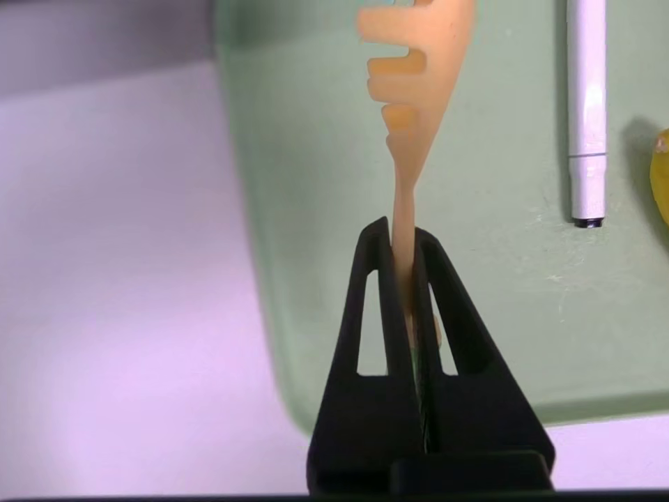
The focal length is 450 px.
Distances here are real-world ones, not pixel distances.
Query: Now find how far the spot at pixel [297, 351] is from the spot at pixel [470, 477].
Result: Around 8.1 inches
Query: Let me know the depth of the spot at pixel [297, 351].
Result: Around 10.2 inches
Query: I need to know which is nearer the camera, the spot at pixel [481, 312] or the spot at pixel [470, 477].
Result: The spot at pixel [470, 477]
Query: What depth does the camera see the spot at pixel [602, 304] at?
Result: Around 9.2 inches
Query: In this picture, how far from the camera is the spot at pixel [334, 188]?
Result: Around 9.6 inches
